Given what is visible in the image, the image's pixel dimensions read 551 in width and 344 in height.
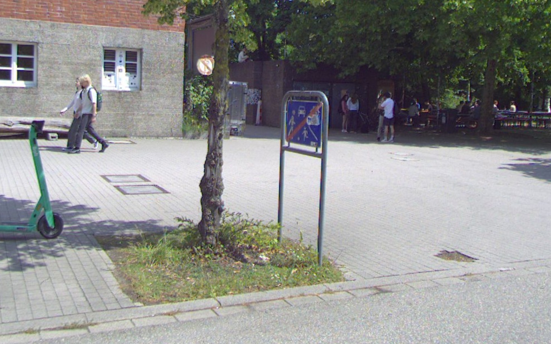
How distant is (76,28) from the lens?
1454cm

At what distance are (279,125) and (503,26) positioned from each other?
1487 cm

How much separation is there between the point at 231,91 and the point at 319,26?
26.8 feet

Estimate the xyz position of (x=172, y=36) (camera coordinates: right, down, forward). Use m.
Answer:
(-3.13, -3.91, 15.97)

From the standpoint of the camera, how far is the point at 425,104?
30.4 meters

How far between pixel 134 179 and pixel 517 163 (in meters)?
9.44

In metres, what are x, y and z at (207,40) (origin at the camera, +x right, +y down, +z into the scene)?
(-0.67, -1.24, 5.23)

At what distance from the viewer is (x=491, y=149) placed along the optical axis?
1617 cm

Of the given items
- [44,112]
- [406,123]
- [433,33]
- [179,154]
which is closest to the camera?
[179,154]

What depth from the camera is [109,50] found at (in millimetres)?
15399

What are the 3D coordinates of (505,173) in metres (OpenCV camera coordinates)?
(4.78, 0.00, 12.12)

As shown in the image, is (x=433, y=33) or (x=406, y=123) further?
(x=406, y=123)

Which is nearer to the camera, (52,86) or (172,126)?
(52,86)

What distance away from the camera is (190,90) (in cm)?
1710

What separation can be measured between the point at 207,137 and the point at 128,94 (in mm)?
11078

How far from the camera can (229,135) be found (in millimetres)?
16671

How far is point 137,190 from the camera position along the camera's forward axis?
7.78 meters

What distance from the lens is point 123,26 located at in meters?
15.2

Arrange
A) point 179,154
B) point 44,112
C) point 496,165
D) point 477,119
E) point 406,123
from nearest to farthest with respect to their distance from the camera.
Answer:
point 179,154 < point 496,165 < point 44,112 < point 477,119 < point 406,123

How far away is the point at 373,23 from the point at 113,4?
9335 mm

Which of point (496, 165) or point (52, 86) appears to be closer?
point (496, 165)

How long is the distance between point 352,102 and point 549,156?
10537 millimetres

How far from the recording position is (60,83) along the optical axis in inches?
573
